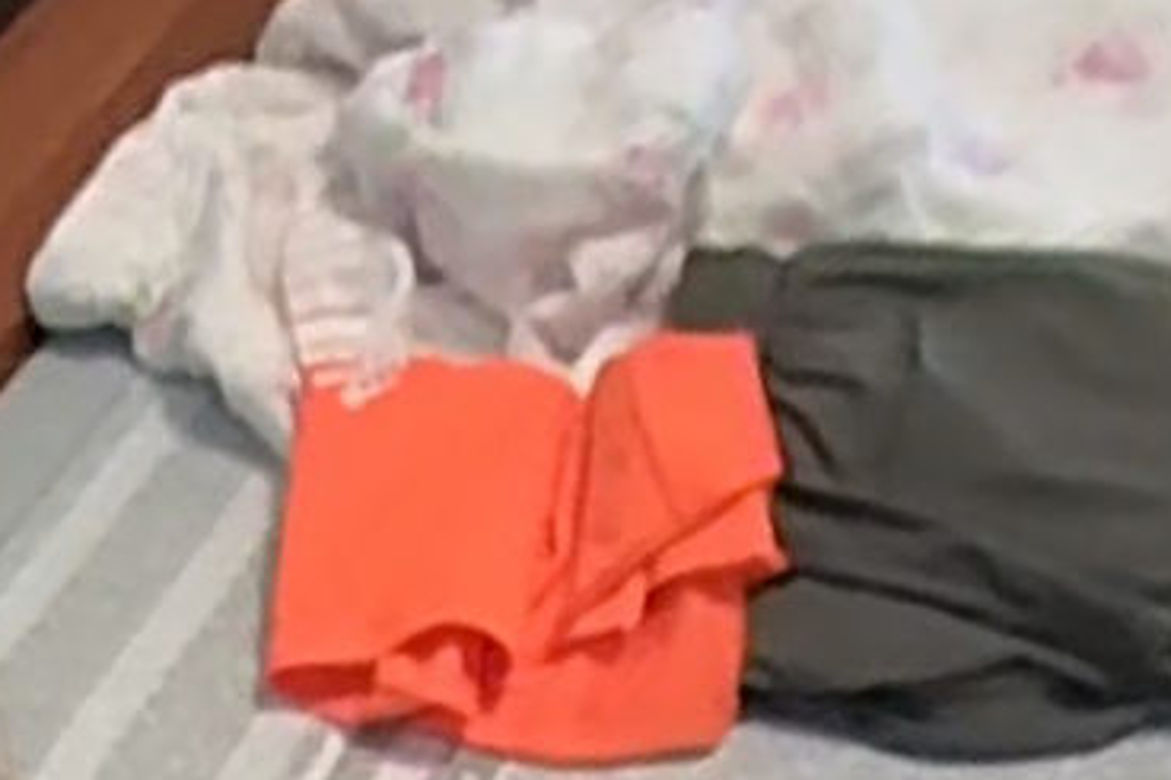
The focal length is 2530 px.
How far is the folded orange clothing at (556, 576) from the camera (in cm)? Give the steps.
Edge pixels: (275, 556), (787, 556)
Actual span ≈ 25.3 cm
Apparent span = 787 − 275 = 512 px
Distance from the camera = focal length × actual span / apparent span = 2530 × 25.3 / 512 = 125.0 cm
